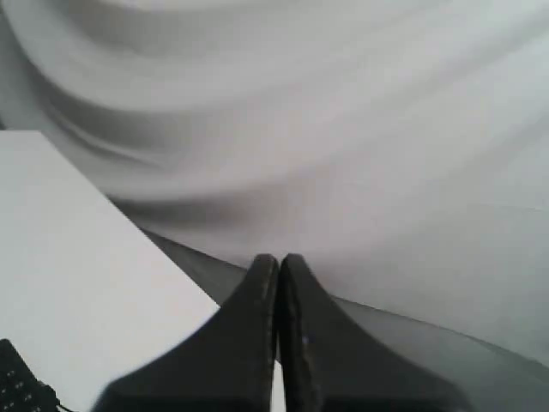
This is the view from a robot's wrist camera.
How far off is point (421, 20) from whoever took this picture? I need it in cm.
73.3 cm
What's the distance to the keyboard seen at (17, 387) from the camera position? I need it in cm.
47.5 cm
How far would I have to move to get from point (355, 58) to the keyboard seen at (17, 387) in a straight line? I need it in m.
0.713 m
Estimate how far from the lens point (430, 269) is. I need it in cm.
76.1 cm
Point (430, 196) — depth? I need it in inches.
29.6 in
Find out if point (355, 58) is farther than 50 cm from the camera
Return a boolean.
True
